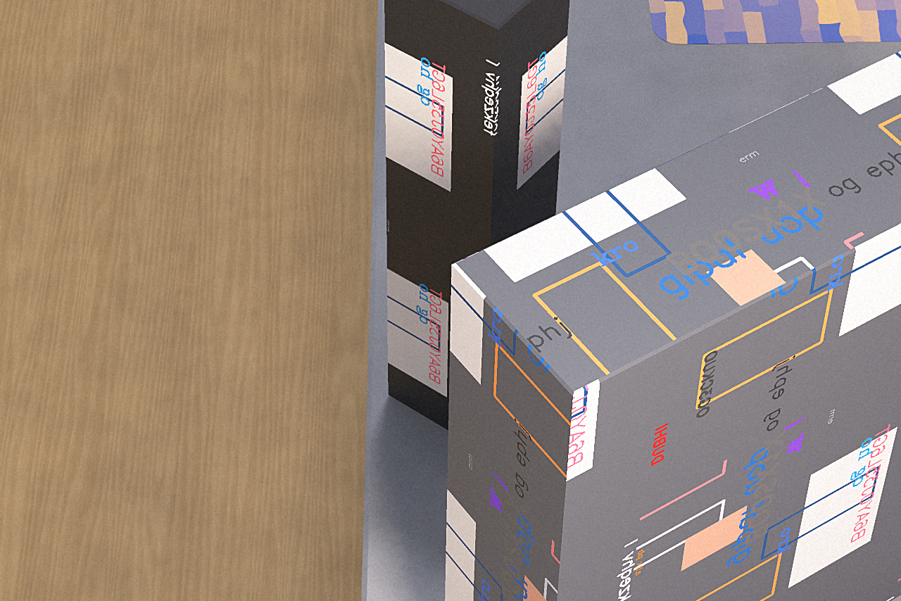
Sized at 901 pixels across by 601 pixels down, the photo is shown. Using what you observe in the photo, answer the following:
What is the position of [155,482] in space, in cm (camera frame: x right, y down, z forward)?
(-25.8, 15.9, 205.9)

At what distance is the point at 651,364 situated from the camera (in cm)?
63.1

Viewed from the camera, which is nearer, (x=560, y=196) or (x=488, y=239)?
(x=488, y=239)

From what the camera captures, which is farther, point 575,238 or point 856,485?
point 856,485

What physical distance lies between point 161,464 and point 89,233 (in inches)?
11.66

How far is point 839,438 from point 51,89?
177.7 cm

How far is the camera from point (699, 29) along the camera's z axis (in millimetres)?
1036

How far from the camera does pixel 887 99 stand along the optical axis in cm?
69.7

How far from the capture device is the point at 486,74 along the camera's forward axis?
2.426 ft

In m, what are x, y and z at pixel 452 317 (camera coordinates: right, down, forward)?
(0.001, 0.005, 0.665)

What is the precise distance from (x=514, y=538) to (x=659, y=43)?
1.279ft

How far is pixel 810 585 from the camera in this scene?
781 millimetres

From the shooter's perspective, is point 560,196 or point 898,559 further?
point 560,196

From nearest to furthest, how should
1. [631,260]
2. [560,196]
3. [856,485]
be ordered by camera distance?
[631,260] → [856,485] → [560,196]

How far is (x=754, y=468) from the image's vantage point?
2.310 feet

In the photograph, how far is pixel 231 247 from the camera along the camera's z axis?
2254 millimetres

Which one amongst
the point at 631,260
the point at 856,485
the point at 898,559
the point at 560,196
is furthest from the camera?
the point at 560,196

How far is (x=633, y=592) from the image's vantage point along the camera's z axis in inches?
27.94

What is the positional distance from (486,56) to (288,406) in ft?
4.611

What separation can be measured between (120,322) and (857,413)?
1528 millimetres

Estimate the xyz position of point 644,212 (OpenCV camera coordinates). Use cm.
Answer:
(5.5, -2.5, 66.4)

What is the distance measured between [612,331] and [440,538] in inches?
9.12

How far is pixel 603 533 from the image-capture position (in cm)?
67.6
